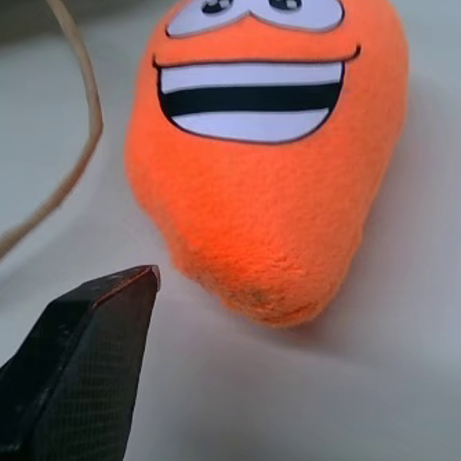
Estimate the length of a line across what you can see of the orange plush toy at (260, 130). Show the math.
Real span ~ 6.1 cm
Edges: (139, 87), (383, 175)
Span in the image = sqrt((383 - 139)**2 + (175 - 87)**2) = 259 px
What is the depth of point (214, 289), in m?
0.111
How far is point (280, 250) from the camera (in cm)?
10.3
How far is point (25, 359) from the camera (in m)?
0.066
